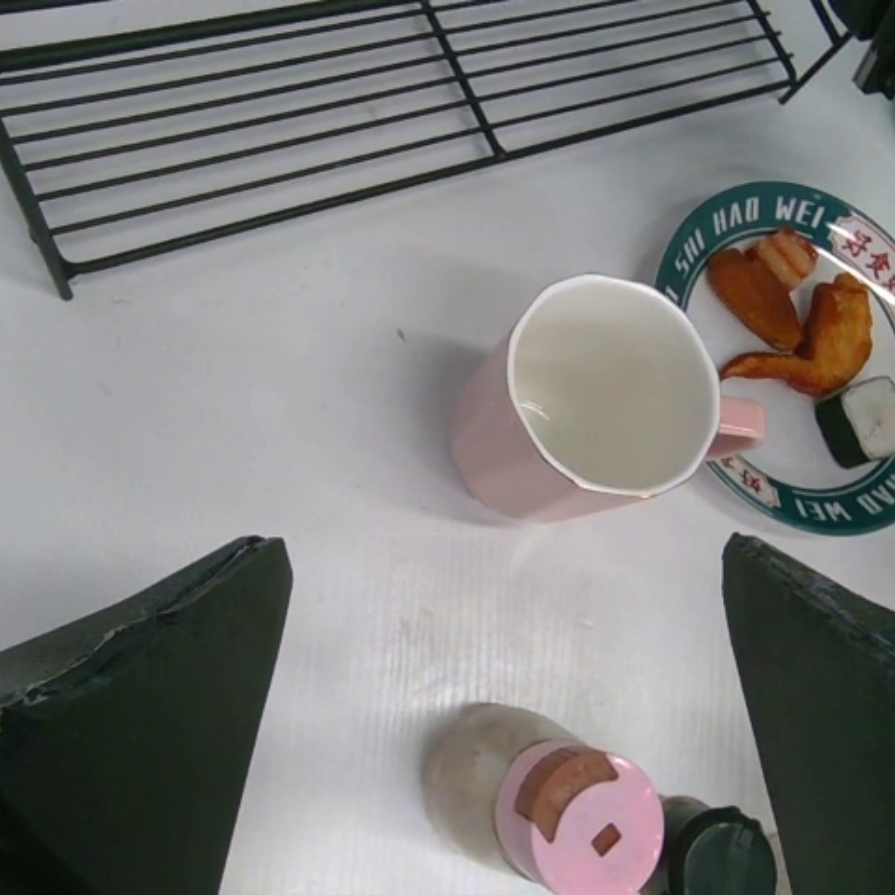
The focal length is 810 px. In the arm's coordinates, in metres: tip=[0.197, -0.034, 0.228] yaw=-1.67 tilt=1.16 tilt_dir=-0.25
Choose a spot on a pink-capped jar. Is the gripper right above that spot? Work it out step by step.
Pink-capped jar: at (541, 802)
Where the gripper would land: (339, 615)
Gap right in the image ≈ 0.051 m
Gap up in the image ≈ -0.061 m
Image right, in the arm's axes = (cos(yaw), sin(yaw)) = (cos(-1.67), sin(-1.67)) = (-0.099, -0.995)
Image up, in the arm's axes = (-sin(yaw), cos(yaw)) = (0.995, -0.099)
Move = gap right · image right + gap up · image up = 0.051 · (-0.099, -0.995) + (-0.061) · (0.995, -0.099) = (-0.066, -0.045) m
Goal = tip + move = (0.197, -0.034) + (-0.066, -0.045) = (0.131, -0.079) m
Distance to move = √((-0.066)² + (-0.045)²) = 0.080 m
Lined up (within 0.02 m)? 0.080 ≥ 0.02, so no
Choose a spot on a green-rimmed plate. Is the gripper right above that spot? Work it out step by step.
Green-rimmed plate: at (826, 498)
Where the gripper would land: (339, 615)
Gap right in the image ≈ 0.250 m
Gap up in the image ≈ 0.066 m
Image right, in the arm's axes = (cos(yaw), sin(yaw)) = (cos(-1.67), sin(-1.67)) = (-0.099, -0.995)
Image up, in the arm's axes = (-sin(yaw), cos(yaw)) = (0.995, -0.099)
Move = gap right · image right + gap up · image up = 0.250 · (-0.099, -0.995) + 0.066 · (0.995, -0.099) = (0.041, -0.255) m
Goal = tip + move = (0.197, -0.034) + (0.041, -0.255) = (0.238, -0.289) m
Distance to move = √(0.041² + (-0.255)²) = 0.258 m
Lined up (within 0.02 m)? 0.258 ≥ 0.02, so no
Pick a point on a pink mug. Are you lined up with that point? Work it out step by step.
Pink mug: at (595, 418)
Where the gripper would land: (339, 615)
Gap right in the image ≈ 0.099 m
Gap up in the image ≈ 0.085 m
Image right, in the arm's axes = (cos(yaw), sin(yaw)) = (cos(-1.67), sin(-1.67)) = (-0.099, -0.995)
Image up, in the arm's axes = (-sin(yaw), cos(yaw)) = (0.995, -0.099)
Move = gap right · image right + gap up · image up = 0.099 · (-0.099, -0.995) + 0.085 · (0.995, -0.099) = (0.075, -0.107) m
Goal = tip + move = (0.197, -0.034) + (0.075, -0.107) = (0.272, -0.141) m
Distance to move = √(0.075² + (-0.107)²) = 0.131 m
Lined up (within 0.02 m)? 0.131 ≥ 0.02, so no
